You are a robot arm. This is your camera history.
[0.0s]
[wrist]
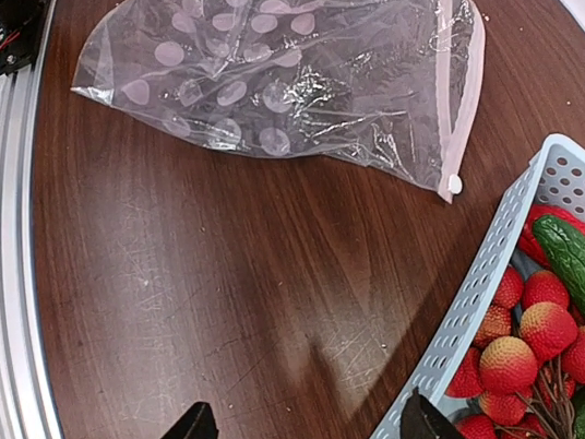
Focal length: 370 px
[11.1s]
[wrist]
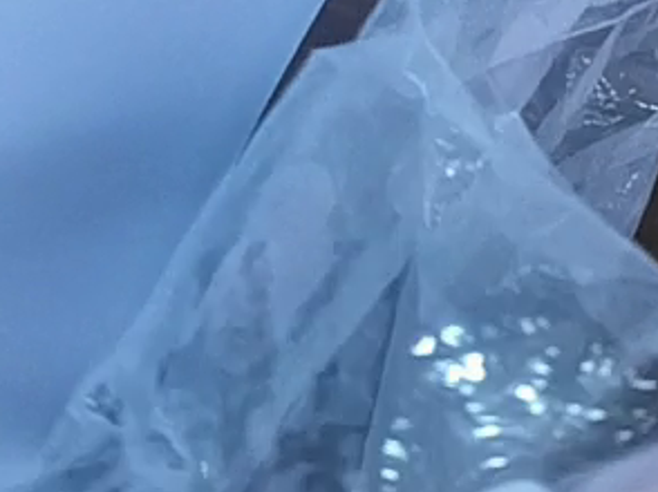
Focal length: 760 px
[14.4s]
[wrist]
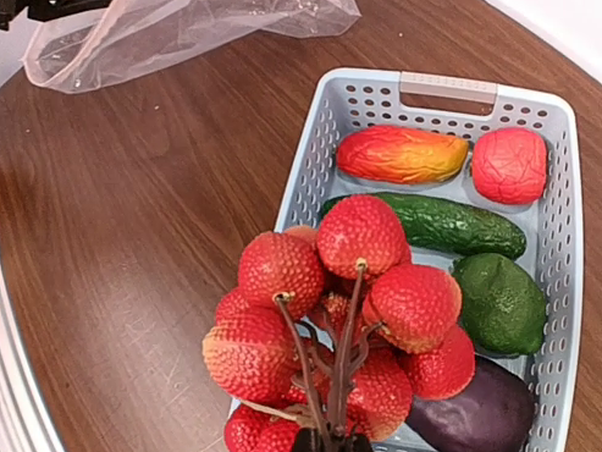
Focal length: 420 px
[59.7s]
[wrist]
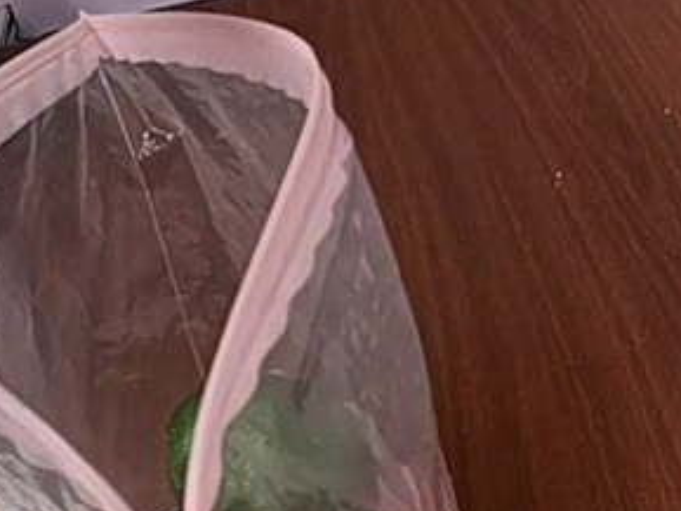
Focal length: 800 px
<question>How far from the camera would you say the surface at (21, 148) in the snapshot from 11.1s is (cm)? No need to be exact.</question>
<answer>55 centimetres from the camera.</answer>
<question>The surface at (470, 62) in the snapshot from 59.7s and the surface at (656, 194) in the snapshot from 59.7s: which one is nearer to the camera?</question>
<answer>The surface at (656, 194) in the snapshot from 59.7s, it seems.</answer>
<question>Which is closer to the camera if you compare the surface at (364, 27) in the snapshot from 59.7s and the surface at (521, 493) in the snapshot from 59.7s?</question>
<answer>Pretty sure it's the surface at (521, 493) in the snapshot from 59.7s.</answer>
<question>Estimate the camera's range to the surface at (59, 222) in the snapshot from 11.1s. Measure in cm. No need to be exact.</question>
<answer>About 58 centimetres.</answer>
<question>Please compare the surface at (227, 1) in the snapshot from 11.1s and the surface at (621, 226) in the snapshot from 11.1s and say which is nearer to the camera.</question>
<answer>Should be the surface at (621, 226) in the snapshot from 11.1s.</answer>
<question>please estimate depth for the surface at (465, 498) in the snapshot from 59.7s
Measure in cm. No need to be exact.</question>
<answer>Depth: 38 centimetres.</answer>
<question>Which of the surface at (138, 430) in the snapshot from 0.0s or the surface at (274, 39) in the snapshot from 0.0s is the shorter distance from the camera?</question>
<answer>Going with the surface at (138, 430) in the snapshot from 0.0s.</answer>
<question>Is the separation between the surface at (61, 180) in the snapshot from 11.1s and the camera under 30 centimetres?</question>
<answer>no</answer>
